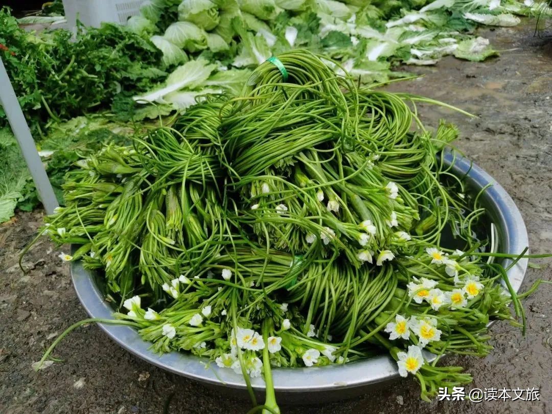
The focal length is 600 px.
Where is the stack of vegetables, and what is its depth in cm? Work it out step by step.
Location: (290, 232)
Edge pixels: (65, 196), (502, 269)
Size in pixels = √((502 − 65)² + (269 − 196)²) = 443 px
Physical size ≈ 59.9 cm
Distance from the camera = focal length × physical size ÷ size in pixels = 600 × 59.9 ÷ 443 = 81.1 cm
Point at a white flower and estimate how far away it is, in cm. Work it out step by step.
Location: (409, 360)
Edge pixels: (400, 375), (419, 346)
Size in pixels = √((419 − 400)² + (375 − 346)²) = 35 px
Physical size ≈ 3.9 cm
Distance from the camera = focal length × physical size ÷ size in pixels = 600 × 3.9 ÷ 35 = 66.9 cm
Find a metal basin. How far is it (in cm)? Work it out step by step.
Location: (312, 375)
Edge pixels: (137, 355), (528, 243)
Size in pixels = √((528 − 137)² + (355 − 243)²) = 407 px
Physical size ≈ 48.8 cm
Distance from the camera = focal length × physical size ÷ size in pixels = 600 × 48.8 ÷ 407 = 71.9 cm
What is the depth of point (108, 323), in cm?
75.3
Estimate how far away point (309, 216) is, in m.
0.779
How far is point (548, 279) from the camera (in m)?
1.144
